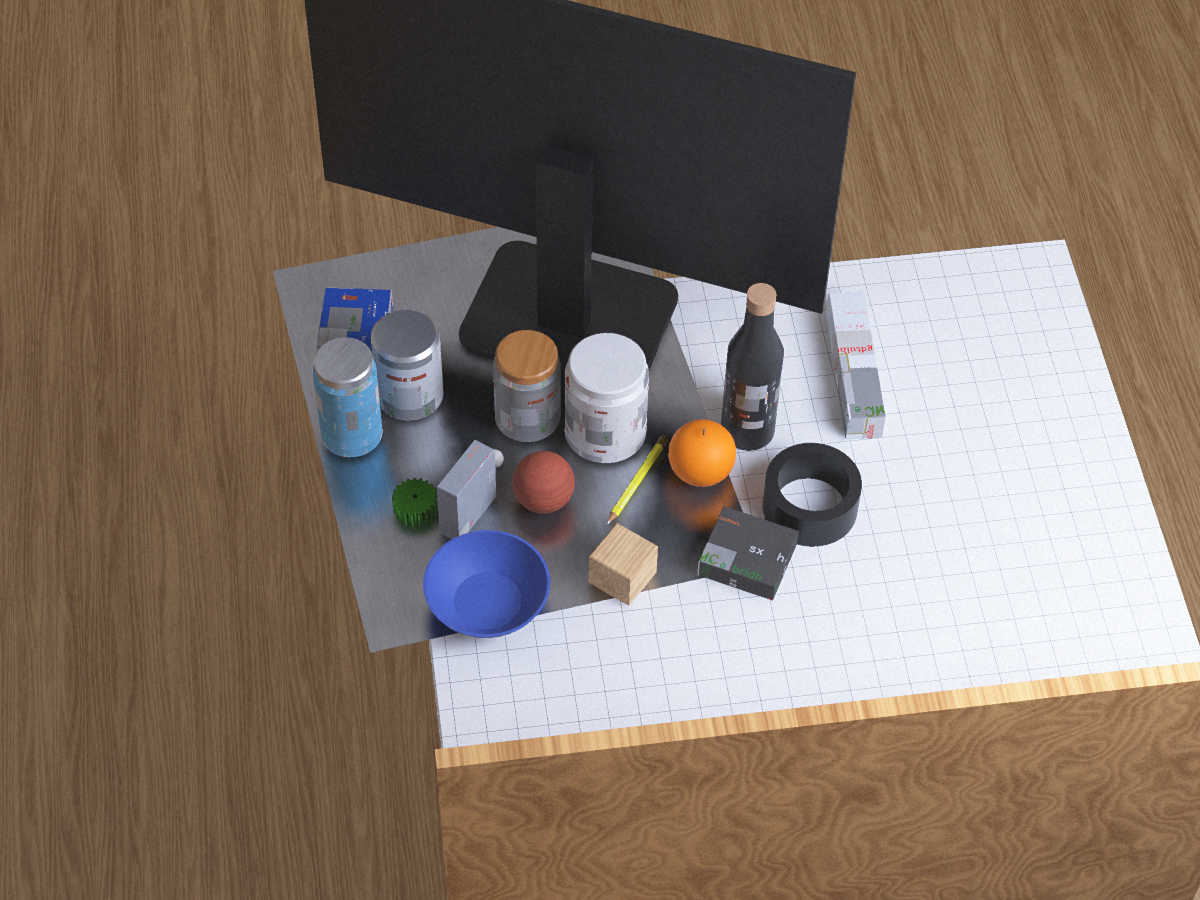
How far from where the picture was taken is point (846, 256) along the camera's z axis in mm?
4003

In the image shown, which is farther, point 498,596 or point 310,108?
point 310,108

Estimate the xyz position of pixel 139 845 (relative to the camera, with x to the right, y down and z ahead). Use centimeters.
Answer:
(-63.1, 54.2, 335.7)

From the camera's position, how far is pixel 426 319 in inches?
104.06

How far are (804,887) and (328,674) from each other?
46.17 inches

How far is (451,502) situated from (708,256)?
383 mm

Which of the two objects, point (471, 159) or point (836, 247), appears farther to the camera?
point (836, 247)

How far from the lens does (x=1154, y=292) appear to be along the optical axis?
3.966 metres

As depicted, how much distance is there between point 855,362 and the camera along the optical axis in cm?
270.7

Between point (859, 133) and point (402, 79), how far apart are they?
1.738 metres

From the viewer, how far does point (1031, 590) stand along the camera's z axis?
2579mm

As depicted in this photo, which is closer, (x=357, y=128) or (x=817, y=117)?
(x=817, y=117)

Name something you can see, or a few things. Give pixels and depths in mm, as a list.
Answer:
- box (855, 365): 2705 mm
- monitor (587, 154): 2556 mm

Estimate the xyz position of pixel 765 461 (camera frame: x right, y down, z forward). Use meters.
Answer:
(0.181, 0.013, 2.674)

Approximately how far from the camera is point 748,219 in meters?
2.552

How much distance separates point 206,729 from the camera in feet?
11.369

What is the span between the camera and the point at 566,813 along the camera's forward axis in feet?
7.608

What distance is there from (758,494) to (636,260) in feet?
0.941
